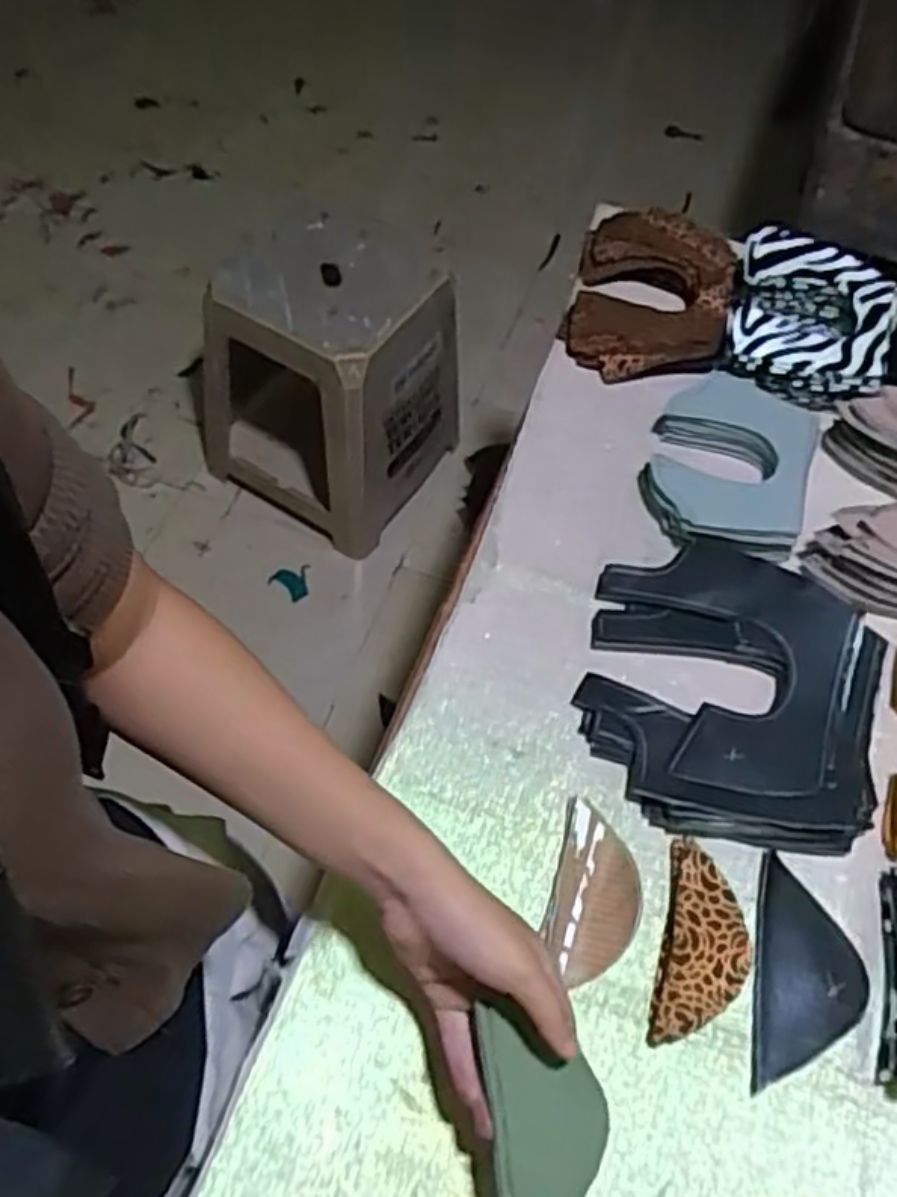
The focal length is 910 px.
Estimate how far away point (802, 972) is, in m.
0.54
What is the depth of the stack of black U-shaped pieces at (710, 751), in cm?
61.8
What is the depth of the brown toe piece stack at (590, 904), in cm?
55.4
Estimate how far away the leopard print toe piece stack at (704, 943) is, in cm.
54.1
